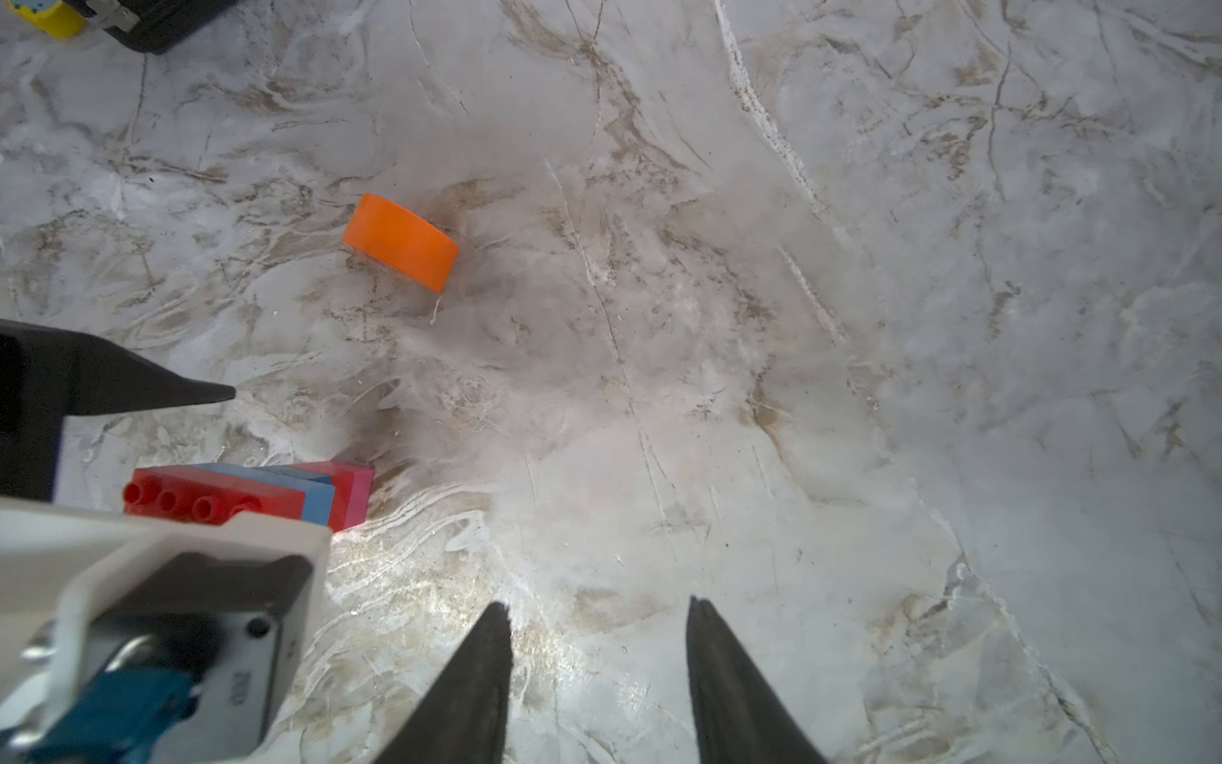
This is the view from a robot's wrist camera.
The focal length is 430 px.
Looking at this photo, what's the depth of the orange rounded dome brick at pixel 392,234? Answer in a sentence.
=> The orange rounded dome brick at pixel 392,234 sits 249 mm from the camera.
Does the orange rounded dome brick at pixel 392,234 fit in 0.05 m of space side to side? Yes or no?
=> Yes
